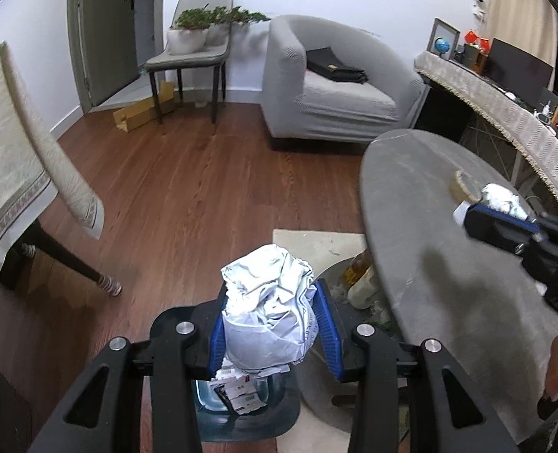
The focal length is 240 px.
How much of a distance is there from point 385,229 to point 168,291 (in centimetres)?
64.0

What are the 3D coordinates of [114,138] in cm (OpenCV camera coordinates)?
(-98.6, -52.9, 109.2)

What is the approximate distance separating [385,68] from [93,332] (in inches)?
64.28

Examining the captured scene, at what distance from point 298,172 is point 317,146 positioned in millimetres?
268

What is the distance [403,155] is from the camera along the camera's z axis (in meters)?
0.255

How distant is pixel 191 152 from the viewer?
1.043 m

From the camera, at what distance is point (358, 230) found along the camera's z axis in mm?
860

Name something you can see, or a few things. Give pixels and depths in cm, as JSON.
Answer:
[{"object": "big crumpled white paper ball", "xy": [270, 308], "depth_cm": 8.4}, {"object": "dark bin", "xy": [238, 411], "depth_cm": 42.2}, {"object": "bottle", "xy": [365, 281], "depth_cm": 46.3}]

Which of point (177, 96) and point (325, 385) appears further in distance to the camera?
point (177, 96)

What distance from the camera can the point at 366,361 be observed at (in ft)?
0.209

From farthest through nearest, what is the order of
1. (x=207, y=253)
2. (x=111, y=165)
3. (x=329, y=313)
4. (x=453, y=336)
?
1. (x=111, y=165)
2. (x=207, y=253)
3. (x=453, y=336)
4. (x=329, y=313)

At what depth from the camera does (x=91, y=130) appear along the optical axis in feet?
3.788

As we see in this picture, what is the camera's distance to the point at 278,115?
3.032 feet

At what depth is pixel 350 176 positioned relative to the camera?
106.4cm

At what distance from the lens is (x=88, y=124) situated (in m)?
1.213

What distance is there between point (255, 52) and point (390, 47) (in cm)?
90.4

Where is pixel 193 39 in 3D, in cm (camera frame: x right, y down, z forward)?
(-41.8, -92.7, 83.9)

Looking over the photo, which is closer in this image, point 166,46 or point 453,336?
point 453,336
